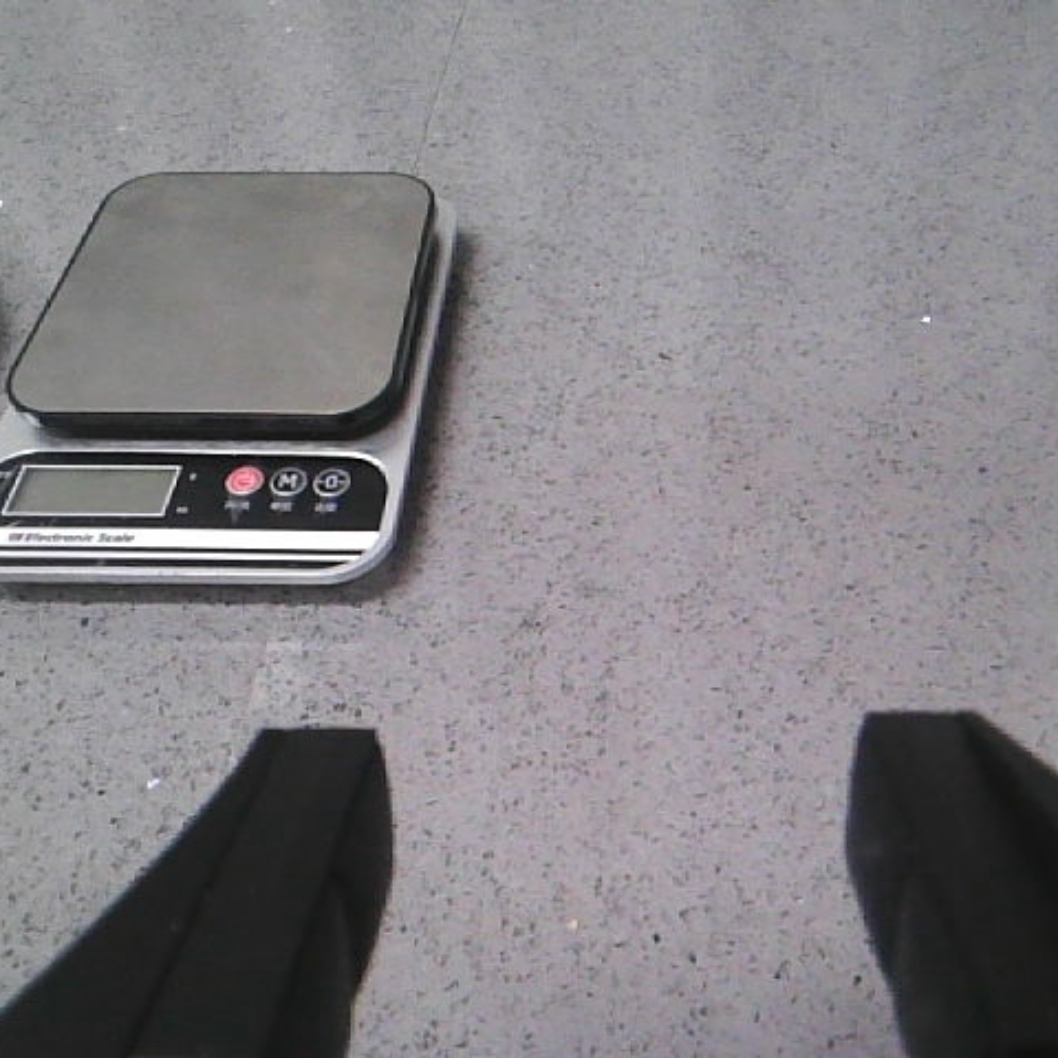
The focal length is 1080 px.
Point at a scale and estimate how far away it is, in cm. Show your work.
Pixel: (221, 369)
Edges: (9, 375), (426, 380)
Size in the image = sqrt((426 - 9)^2 + (380 - 375)^2) = 417 px
Physical size ≈ 14.3 cm
Depth = focal length * physical size / size in the image = 1080 * 14.3 / 417 = 37.0 cm
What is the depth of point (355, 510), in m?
0.35
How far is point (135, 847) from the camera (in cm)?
30.6
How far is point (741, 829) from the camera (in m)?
0.30
